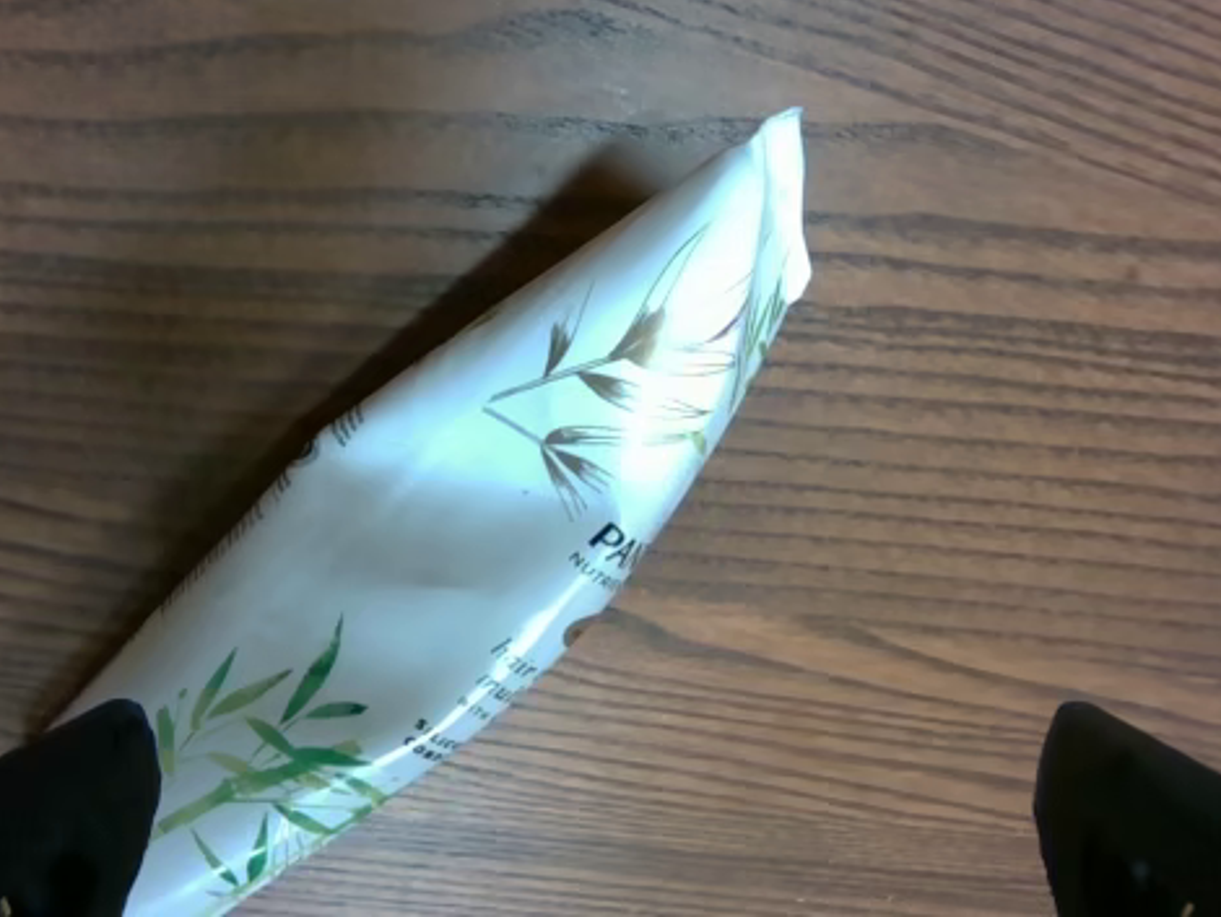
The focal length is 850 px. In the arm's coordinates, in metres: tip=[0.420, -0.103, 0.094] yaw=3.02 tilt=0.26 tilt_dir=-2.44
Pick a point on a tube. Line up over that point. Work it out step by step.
Tube: at (414, 570)
Spot straight below the gripper: (525, 573)
Gap right in the image ≈ -0.018 m
Gap up in the image ≈ -0.001 m
Image right, in the arm's axes = (cos(yaw), sin(yaw)) = (cos(3.02), sin(3.02)) = (-0.993, 0.121)
Image up, in the arm's axes = (-sin(yaw), cos(yaw)) = (-0.121, -0.993)
Move = gap right × image right + gap up × image up = -0.018 × (-0.993, 0.121) + (-0.001) × (-0.121, -0.993) = (0.018, -0.001) m
Target = tip + move = (0.420, -0.103) + (0.018, -0.001) = (0.438, -0.104) m
Distance to move = √(0.018² + (-0.001)²) = 0.018 m
Lined up to begin with (within 0.02 m)? 0.018 < 0.02, so yes
